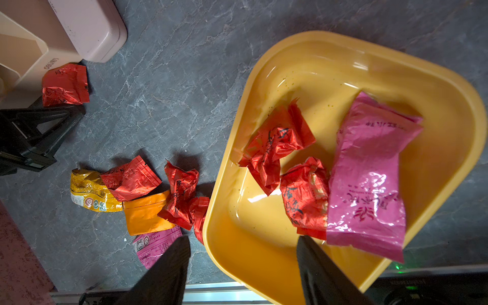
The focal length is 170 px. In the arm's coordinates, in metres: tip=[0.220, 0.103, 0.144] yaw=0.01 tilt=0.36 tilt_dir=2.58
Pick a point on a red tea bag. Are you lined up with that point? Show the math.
Red tea bag: pixel (283, 135)
Spot straight below the gripper: (267, 182)
Offset right in the picture ≈ 0.012 m
Offset up in the picture ≈ 0.045 m
Picture right, in the arm's axes = (cos(yaw), sin(yaw)) = (cos(0.01), sin(0.01)) = (1.000, 0.010)
Picture up, in the arm's axes = (-sin(yaw), cos(yaw)) = (-0.010, 1.000)
Move = offset right * picture right + offset up * picture up = 0.012 * (1.000, 0.010) + 0.045 * (-0.010, 1.000) = (0.012, 0.045) m
Target = tip + move = (0.220, 0.103) + (0.012, 0.045) = (0.232, 0.148) m
Length of the move = sqrt(0.012^2 + 0.045^2) = 0.047 m
Lined up (within 0.02 m)? 0.047 >= 0.02, so no
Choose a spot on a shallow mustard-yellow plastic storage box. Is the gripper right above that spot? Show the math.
Shallow mustard-yellow plastic storage box: pixel (317, 67)
Spot straight below the gripper: (267, 182)
Offset right in the picture ≈ 0.039 m
Offset up in the picture ≈ 0.105 m
Picture right, in the arm's axes = (cos(yaw), sin(yaw)) = (cos(0.01), sin(0.01)) = (1.000, 0.010)
Picture up, in the arm's axes = (-sin(yaw), cos(yaw)) = (-0.010, 1.000)
Move = offset right * picture right + offset up * picture up = 0.039 * (1.000, 0.010) + 0.105 * (-0.010, 1.000) = (0.038, 0.105) m
Target = tip + move = (0.220, 0.103) + (0.038, 0.105) = (0.258, 0.208) m
Length of the move = sqrt(0.038^2 + 0.105^2) = 0.112 m
Lined up (within 0.02 m)? 0.112 >= 0.02, so no
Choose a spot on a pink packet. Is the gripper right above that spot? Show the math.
Pink packet: pixel (366, 209)
Spot straight below the gripper: (267, 182)
Offset right in the picture ≈ 0.085 m
Offset up in the picture ≈ -0.008 m
Picture right, in the arm's axes = (cos(yaw), sin(yaw)) = (cos(0.01), sin(0.01)) = (1.000, 0.010)
Picture up, in the arm's axes = (-sin(yaw), cos(yaw)) = (-0.010, 1.000)
Move = offset right * picture right + offset up * picture up = 0.085 * (1.000, 0.010) + (-0.008) * (-0.010, 1.000) = (0.085, -0.007) m
Target = tip + move = (0.220, 0.103) + (0.085, -0.007) = (0.305, 0.096) m
Length of the move = sqrt(0.085^2 + (-0.007)^2) = 0.085 m
Lined up (within 0.02 m)? 0.085 >= 0.02, so no
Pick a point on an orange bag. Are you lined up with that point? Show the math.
Orange bag: pixel (141, 210)
Spot straight below the gripper: (267, 182)
Offset right in the picture ≈ -0.206 m
Offset up in the picture ≈ -0.088 m
Picture right, in the arm's axes = (cos(yaw), sin(yaw)) = (cos(0.01), sin(0.01)) = (1.000, 0.010)
Picture up, in the arm's axes = (-sin(yaw), cos(yaw)) = (-0.010, 1.000)
Move = offset right * picture right + offset up * picture up = -0.206 * (1.000, 0.010) + (-0.088) * (-0.010, 1.000) = (-0.205, -0.090) m
Target = tip + move = (0.220, 0.103) + (-0.205, -0.090) = (0.015, 0.013) m
Length of the move = sqrt((-0.205)^2 + (-0.090)^2) = 0.224 m
Lined up (within 0.02 m)? 0.224 >= 0.02, so no
